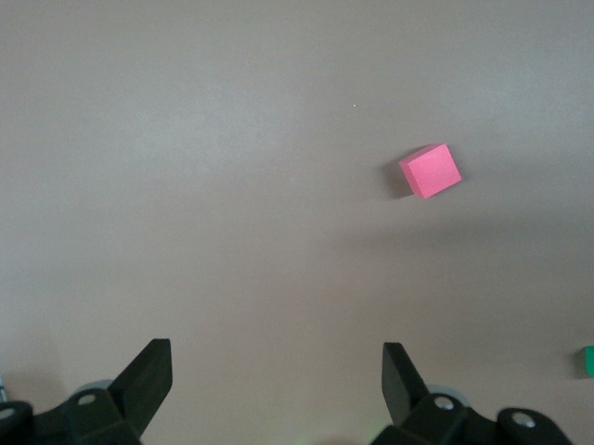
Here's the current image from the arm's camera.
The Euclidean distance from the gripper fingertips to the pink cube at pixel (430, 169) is 42.7 cm.
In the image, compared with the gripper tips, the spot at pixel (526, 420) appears lower.
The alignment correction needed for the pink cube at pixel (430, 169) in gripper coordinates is 19.6 cm right and 11.3 cm up.
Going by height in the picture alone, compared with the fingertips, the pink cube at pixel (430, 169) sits higher.
